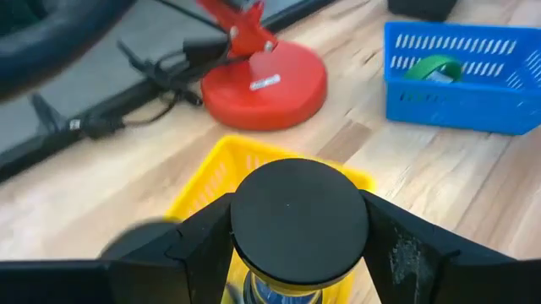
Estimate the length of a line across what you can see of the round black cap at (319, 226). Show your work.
Actual span ~ 4.3 cm
Opposite edges: (232, 226), (368, 226)
Span in pixels = 368 - 232 = 136 px
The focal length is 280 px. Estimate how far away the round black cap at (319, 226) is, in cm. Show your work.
Depth = focal length * actual span / span in pixels = 280 * 4.3 / 136 = 8.9 cm
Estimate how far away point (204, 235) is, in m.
0.07
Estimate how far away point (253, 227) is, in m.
0.09
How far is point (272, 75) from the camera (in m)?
0.30
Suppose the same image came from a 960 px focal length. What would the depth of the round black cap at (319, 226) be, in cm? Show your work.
Depth = focal length * actual span / span in pixels = 960 * 4.3 / 136 = 30.4 cm
